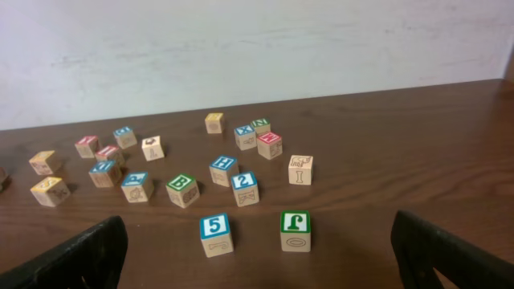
How far must the end effector move forward until its tips are level with the arrow block near (152, 148)?
[a] 49 centimeters
[b] 33 centimeters
b
Quick sanity check: is the green block near (295, 219) closer than 40 centimeters to the end effector tips?
[a] Yes
[b] No
a
Say whether the arm needs to shift left or right to align with the arrow block near (152, 148).
[a] right
[b] left
b
